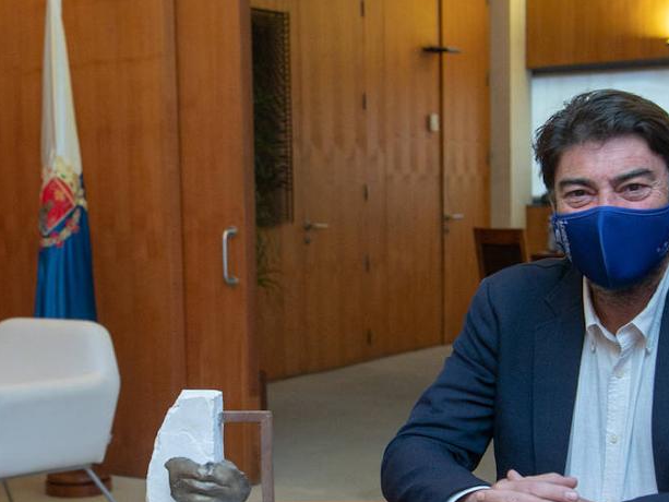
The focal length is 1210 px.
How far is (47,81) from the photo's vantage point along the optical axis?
503cm

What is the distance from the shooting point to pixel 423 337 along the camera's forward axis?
9926 millimetres

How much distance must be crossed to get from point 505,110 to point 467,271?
1438 mm

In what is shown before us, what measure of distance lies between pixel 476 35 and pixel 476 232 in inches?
142

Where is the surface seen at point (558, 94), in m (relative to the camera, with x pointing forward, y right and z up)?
(10.95, 1.96, 1.38)

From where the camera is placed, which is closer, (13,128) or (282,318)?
(13,128)

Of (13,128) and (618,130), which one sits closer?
(618,130)

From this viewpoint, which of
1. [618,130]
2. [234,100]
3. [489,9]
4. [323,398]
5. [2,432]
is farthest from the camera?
[489,9]

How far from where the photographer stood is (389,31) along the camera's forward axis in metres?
9.25

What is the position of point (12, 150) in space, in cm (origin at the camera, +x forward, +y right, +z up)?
(539, -145, 46)

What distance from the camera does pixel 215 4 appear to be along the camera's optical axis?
4913 mm

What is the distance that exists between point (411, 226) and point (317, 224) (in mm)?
1440

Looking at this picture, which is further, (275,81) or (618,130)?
(275,81)

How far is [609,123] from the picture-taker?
1.83 m

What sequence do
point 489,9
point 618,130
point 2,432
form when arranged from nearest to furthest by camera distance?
point 618,130
point 2,432
point 489,9

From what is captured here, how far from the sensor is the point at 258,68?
764 cm

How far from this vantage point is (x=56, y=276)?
16.0 ft

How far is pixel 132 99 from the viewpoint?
5059 millimetres

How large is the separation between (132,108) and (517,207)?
6180 mm

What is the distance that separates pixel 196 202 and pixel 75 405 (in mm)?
1448

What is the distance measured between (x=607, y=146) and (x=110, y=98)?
3583 millimetres

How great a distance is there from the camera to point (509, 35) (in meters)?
10.6

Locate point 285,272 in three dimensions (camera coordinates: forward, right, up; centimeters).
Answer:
(810, -33, -14)
